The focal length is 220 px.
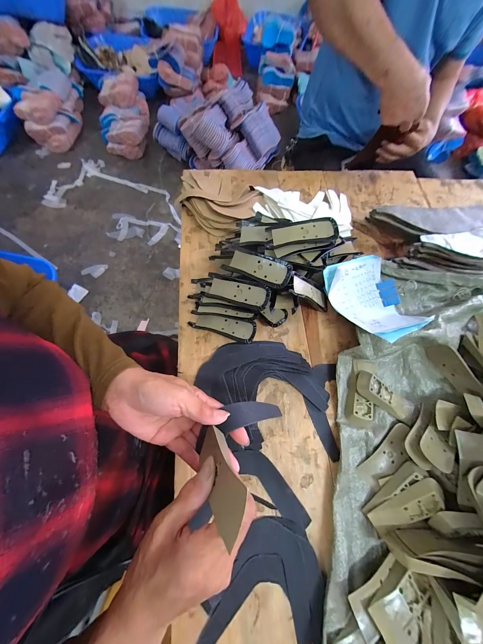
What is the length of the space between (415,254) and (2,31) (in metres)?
2.391

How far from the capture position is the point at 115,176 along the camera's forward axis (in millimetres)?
1451

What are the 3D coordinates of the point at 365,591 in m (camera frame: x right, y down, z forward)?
(0.152, 0.331, 0.269)

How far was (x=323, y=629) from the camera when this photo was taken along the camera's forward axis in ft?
0.869

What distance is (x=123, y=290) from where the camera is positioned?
119.8 centimetres

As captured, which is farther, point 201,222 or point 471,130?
point 471,130

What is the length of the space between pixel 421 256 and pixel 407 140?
48.0 cm

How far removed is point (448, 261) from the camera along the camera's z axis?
42.3 centimetres

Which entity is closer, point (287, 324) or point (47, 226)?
point (287, 324)

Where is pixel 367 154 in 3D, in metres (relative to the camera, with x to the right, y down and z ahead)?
(0.390, -0.518, 0.676)

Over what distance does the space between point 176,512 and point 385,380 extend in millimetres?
376

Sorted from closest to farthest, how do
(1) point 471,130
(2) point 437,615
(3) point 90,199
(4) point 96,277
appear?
(2) point 437,615 → (4) point 96,277 → (3) point 90,199 → (1) point 471,130

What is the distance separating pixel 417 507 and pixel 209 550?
0.318 metres

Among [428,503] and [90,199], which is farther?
[90,199]

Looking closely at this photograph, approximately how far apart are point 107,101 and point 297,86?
148.7 cm

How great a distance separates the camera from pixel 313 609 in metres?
0.283

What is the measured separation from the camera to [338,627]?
10.55 inches

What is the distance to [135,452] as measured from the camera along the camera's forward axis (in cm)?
31.0

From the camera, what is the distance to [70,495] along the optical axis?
17.3cm

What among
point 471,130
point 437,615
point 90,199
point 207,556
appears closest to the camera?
point 207,556

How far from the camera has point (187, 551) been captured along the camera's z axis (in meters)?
0.156

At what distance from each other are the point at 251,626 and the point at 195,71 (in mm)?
2602

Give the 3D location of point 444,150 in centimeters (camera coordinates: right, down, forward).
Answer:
(156.3, -132.1, 168.3)
